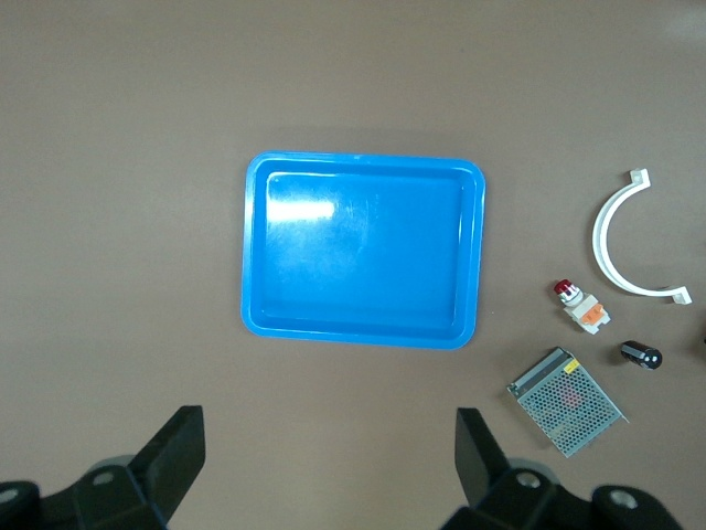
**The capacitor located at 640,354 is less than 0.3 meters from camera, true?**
no

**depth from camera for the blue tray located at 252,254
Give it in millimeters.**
619 millimeters

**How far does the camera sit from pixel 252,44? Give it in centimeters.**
62.0 centimeters

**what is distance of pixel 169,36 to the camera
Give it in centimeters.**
62.6 centimeters

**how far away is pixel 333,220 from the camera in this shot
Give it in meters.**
0.629 meters

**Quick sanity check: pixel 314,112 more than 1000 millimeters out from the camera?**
no

